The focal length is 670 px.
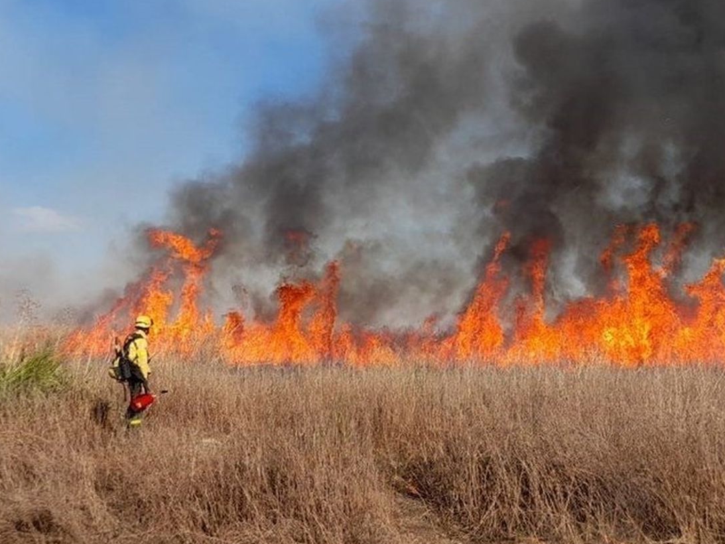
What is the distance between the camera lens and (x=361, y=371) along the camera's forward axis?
42.7 ft

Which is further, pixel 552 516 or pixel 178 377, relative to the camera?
pixel 178 377

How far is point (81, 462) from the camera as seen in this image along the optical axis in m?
6.94

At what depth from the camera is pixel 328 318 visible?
22.6 metres

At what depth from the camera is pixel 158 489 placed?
636cm

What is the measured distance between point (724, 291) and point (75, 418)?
17.4m

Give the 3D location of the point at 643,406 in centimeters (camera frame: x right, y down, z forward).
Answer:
(339, 162, 802)

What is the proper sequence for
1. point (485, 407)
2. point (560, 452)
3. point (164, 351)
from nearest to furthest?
1. point (560, 452)
2. point (485, 407)
3. point (164, 351)

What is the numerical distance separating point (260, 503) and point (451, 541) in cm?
178

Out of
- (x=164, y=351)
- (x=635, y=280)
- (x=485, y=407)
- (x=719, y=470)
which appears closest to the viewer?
(x=719, y=470)

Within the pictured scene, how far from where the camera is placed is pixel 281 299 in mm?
22033

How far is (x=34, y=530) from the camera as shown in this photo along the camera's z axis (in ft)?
18.6

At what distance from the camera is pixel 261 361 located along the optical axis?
1954cm

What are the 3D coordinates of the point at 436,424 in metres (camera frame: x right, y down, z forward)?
(1.00, 2.06, 9.08)

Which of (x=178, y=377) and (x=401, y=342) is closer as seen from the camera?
(x=178, y=377)

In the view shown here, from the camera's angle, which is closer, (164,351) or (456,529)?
(456,529)

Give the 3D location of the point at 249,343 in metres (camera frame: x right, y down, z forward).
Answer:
(-3.47, 2.20, 20.89)

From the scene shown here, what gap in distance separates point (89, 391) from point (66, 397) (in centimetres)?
43

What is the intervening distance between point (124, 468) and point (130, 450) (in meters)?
0.85

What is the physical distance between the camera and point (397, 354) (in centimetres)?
1706

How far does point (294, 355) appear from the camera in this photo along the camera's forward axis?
68.4ft

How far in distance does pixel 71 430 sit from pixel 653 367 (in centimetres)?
1061

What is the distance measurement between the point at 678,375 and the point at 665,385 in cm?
107
